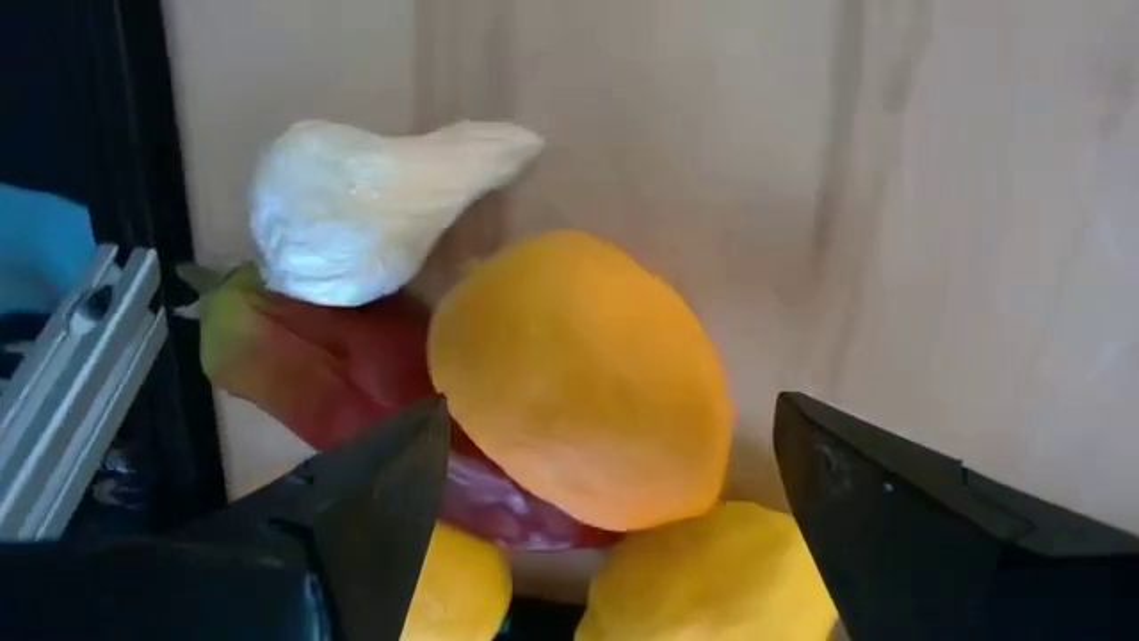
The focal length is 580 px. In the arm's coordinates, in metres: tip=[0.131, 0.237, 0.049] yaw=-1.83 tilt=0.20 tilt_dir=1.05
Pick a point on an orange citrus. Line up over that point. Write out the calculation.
Orange citrus: at (586, 381)
Going straight down, the gripper lands at: (628, 405)
Error right in the image ≈ -0.008 m
Error up in the image ≈ 0.004 m
Image right, in the arm's axes = (cos(yaw), sin(yaw)) = (cos(-1.83), sin(-1.83)) = (-0.256, -0.967)
Image up, in the arm's axes = (-sin(yaw), cos(yaw)) = (0.967, -0.256)
Move = error right × image right + error up × image up = -0.008 × (-0.256, -0.967) + 0.004 × (0.967, -0.256) = (0.006, 0.007) m
New position = tip + move = (0.131, 0.237) + (0.006, 0.007) = (0.137, 0.244) m
Distance to move = √(0.006² + 0.007²) = 0.009 m
Already lined up (within 0.02 m)? 0.009 < 0.02, so yes
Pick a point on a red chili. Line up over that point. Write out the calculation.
Red chili: at (340, 381)
Going straight down, the gripper lands at: (628, 405)
Error right in the image ≈ -0.068 m
Error up in the image ≈ -0.006 m (measured parallel to the ground, though from here the point appears above the landing spot)
Image right, in the arm's axes = (cos(yaw), sin(yaw)) = (cos(-1.83), sin(-1.83)) = (-0.256, -0.967)
Image up, in the arm's axes = (-sin(yaw), cos(yaw)) = (0.967, -0.256)
Move = error right × image right + error up × image up = -0.068 × (-0.256, -0.967) + (-0.006) × (0.967, -0.256) = (0.012, 0.067) m
New position = tip + move = (0.131, 0.237) + (0.012, 0.067) = (0.143, 0.304) m
Distance to move = √(0.012² + 0.067²) = 0.068 m
Already lined up (within 0.02 m)? 0.068 ≥ 0.02, so no
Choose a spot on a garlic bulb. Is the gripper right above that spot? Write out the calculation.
Garlic bulb: at (365, 205)
Going straight down, the gripper lands at: (628, 405)
Error right in the image ≈ -0.057 m
Error up in the image ≈ 0.036 m
Image right, in the arm's axes = (cos(yaw), sin(yaw)) = (cos(-1.83), sin(-1.83)) = (-0.256, -0.967)
Image up, in the arm's axes = (-sin(yaw), cos(yaw)) = (0.967, -0.256)
Move = error right × image right + error up × image up = -0.057 × (-0.256, -0.967) + 0.036 × (0.967, -0.256) = (0.049, 0.046) m
New position = tip + move = (0.131, 0.237) + (0.049, 0.046) = (0.180, 0.283) m
Distance to move = √(0.049² + 0.046²) = 0.067 m
Lined up (within 0.02 m)? 0.067 ≥ 0.02, so no
